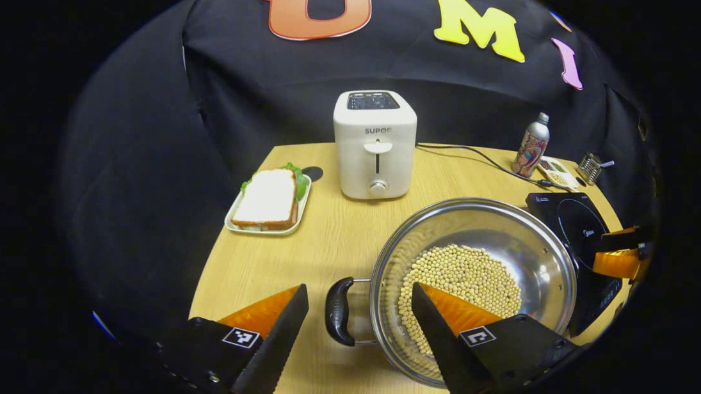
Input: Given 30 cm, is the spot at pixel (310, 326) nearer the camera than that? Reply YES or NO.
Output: YES
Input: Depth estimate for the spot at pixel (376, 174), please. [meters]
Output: 0.311
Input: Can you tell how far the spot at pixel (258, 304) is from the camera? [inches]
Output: 4.2
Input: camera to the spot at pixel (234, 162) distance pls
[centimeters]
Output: 60.7
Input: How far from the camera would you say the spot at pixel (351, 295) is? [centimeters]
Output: 23.0
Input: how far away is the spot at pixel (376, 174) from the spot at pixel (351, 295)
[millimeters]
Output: 202
